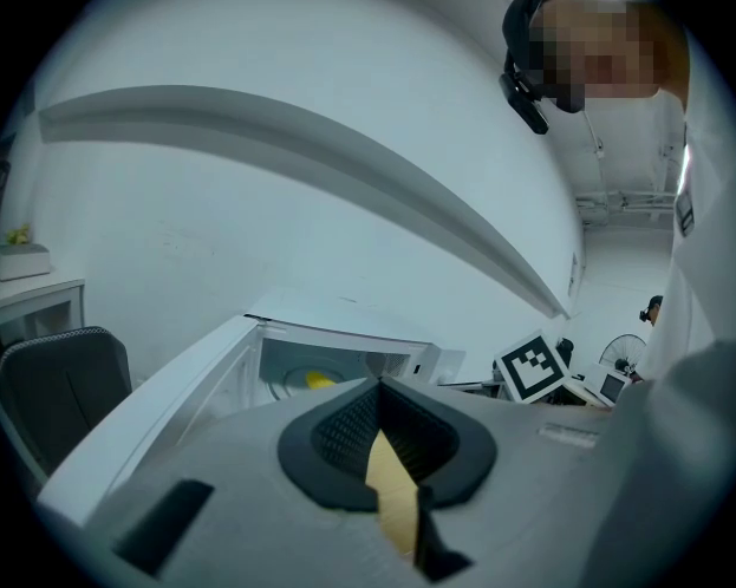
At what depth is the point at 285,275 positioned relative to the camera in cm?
58.0

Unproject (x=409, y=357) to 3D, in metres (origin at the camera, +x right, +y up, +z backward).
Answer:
(0.087, -0.134, -0.360)

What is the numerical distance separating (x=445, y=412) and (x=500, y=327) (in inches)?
56.71

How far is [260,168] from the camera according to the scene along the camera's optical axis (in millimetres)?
487

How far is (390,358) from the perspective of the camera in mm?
418

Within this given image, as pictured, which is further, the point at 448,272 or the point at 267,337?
the point at 448,272

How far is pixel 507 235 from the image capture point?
0.763 meters

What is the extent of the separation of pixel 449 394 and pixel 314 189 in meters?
0.685

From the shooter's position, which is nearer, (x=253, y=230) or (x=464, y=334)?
(x=253, y=230)

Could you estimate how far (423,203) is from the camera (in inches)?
28.76

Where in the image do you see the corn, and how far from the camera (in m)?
(312, 379), 0.396 m

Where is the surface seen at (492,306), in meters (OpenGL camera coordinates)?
(0.826, -0.084, -1.040)

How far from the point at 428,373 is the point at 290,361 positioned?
0.381m

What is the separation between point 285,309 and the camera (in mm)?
301

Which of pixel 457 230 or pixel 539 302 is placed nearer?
pixel 457 230

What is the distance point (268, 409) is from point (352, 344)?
9.27 inches

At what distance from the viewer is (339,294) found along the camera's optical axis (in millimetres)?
660

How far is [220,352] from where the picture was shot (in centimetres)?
12.9
